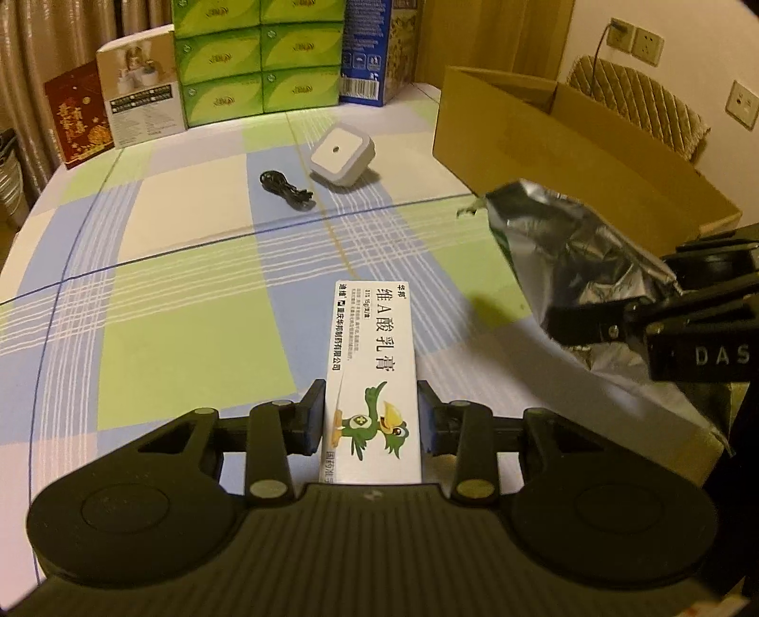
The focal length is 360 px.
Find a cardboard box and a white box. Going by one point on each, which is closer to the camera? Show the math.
Cardboard box: at (288, 46), depth ≈ 43.2 cm
White box: at (370, 442), depth ≈ 12.5 cm
Depths: 12.5 < 43.2
Answer: white box
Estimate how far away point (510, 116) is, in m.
0.284
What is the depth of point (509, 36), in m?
0.661
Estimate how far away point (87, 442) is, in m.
0.165
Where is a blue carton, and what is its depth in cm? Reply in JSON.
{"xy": [380, 28], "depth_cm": 44.8}
